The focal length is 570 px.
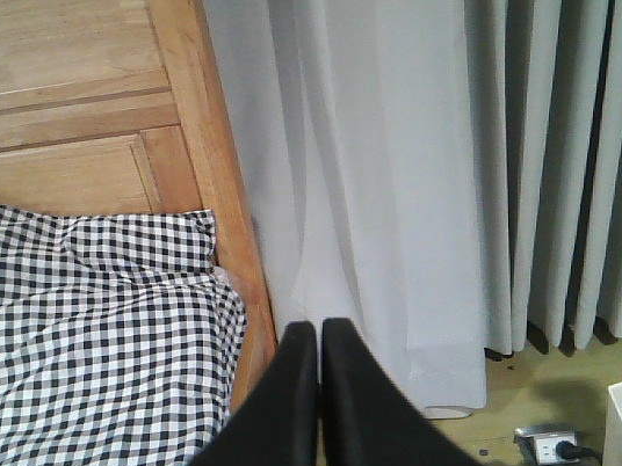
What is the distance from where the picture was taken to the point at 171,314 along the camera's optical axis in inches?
31.29

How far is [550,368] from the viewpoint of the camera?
4.379 feet

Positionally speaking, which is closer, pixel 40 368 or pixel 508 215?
pixel 40 368

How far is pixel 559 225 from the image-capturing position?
1.183m

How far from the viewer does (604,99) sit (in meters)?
1.029

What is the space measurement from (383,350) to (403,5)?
0.612m

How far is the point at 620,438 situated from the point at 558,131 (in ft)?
2.069

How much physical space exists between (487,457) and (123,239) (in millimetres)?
818

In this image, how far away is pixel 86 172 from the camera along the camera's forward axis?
0.909 m

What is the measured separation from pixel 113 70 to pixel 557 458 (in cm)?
104.7

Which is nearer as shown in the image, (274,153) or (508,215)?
(274,153)

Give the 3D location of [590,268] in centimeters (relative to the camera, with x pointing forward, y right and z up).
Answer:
(121.3, 58.1, -7.3)

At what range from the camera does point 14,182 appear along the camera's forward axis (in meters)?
0.913

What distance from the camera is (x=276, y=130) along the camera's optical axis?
1.000 metres

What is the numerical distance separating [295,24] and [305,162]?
0.231 meters

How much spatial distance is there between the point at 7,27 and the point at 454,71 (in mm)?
660

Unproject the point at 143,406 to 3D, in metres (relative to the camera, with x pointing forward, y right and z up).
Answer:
(0.687, -0.196, -0.203)

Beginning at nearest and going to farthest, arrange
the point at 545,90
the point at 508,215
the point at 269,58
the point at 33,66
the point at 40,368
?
the point at 40,368 < the point at 33,66 < the point at 269,58 < the point at 545,90 < the point at 508,215

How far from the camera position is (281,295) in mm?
1086

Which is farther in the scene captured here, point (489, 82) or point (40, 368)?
point (489, 82)

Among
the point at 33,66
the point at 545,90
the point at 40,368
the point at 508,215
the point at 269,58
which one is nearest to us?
the point at 40,368

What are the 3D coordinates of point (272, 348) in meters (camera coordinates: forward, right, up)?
(1.097, -0.073, -0.218)

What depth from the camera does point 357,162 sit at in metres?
0.958
